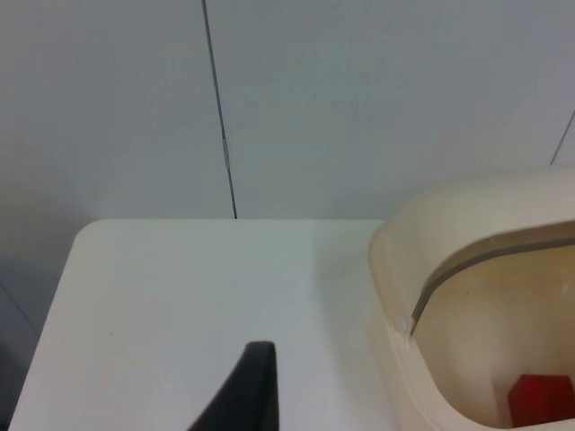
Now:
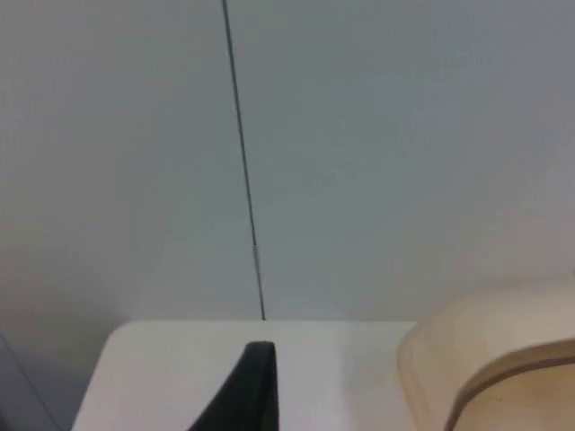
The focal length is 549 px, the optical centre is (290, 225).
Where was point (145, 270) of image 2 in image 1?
[110, 166]
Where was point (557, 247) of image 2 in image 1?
[532, 141]
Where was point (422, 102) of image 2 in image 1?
out of view
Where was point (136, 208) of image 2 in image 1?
[95, 97]
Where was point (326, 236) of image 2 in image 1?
[299, 130]
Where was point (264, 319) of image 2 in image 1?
[236, 217]
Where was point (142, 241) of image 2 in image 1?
[105, 134]
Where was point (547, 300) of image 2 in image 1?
[520, 188]
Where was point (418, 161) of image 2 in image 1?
[396, 46]
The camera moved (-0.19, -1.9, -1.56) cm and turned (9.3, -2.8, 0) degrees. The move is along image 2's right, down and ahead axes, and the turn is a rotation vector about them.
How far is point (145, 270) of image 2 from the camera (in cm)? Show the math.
Match in image 1: (110, 166)
Lens distortion: small
Without the rotation = (110, 166) rotated by (-9.3, 2.8, 0) degrees = (140, 256)
Parallax in y = 256 - 270 = -14 px
Pixels from centre = 256 - 225 = 31 px
Depth = (focal length * move down - pixels from centre * move ahead) / parallax = (549 * (-1.9) - 31 * (-1.56)) / (-14) = (-1043.1 - (-48.36)) / (-14) = -994.74 / (-14) = 71.1 cm
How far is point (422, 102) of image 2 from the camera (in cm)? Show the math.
Match in image 1: out of view, so can't triangulate
Depth by eye ~ 54.7 cm
